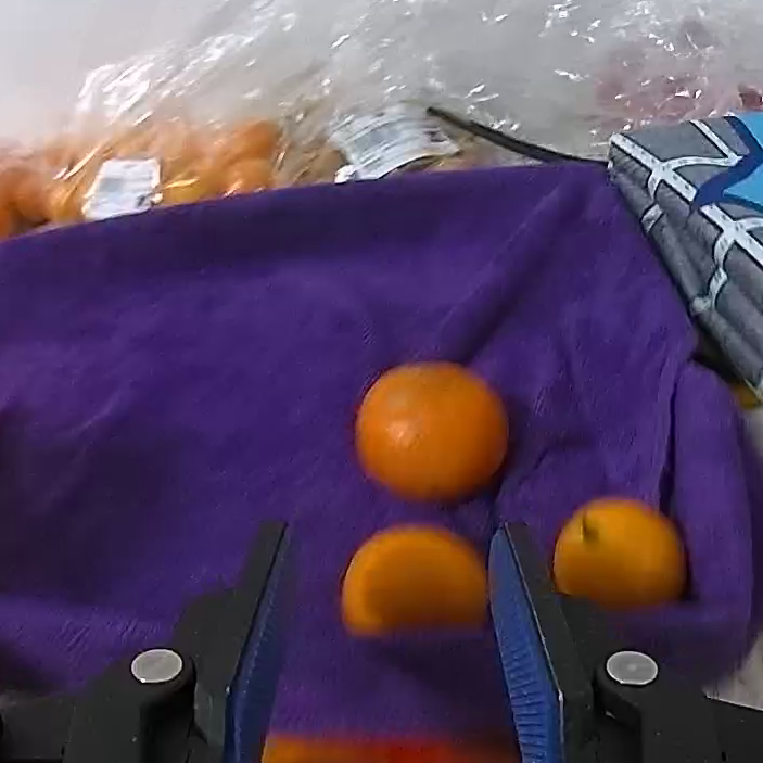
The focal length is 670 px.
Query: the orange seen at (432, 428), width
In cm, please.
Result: I'd put it at 4.2 centimeters.
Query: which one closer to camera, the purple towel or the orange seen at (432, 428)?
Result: the orange
